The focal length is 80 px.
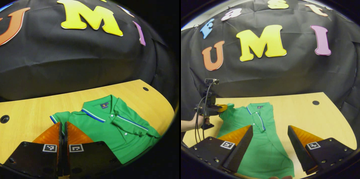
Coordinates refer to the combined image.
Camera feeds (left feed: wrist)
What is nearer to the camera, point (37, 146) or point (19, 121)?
point (37, 146)

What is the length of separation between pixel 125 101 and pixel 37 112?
375mm

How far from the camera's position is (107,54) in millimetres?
354

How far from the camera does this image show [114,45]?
346 millimetres

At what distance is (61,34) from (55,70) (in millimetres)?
176

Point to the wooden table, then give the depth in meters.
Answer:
(25,124), 0.168 meters

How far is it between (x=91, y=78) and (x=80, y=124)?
250mm

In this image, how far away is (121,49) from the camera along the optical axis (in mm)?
375

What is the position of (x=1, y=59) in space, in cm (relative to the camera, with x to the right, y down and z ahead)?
(-33.2, -15.3, 14.4)

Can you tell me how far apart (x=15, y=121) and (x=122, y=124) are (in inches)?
14.09

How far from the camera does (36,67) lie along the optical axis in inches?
9.73

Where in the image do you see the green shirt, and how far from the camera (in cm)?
[117, 134], 18.8 cm

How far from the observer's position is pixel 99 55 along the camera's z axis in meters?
0.336

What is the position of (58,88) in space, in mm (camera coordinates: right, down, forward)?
(-139, -5, 339)

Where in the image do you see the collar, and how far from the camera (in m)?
(104, 109), 0.281 m

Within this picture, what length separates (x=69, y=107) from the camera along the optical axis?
279 millimetres

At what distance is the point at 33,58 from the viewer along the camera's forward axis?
0.732ft

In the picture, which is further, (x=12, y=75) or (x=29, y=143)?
(x=12, y=75)

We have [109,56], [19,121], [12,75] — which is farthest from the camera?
[109,56]

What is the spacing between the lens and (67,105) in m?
0.290
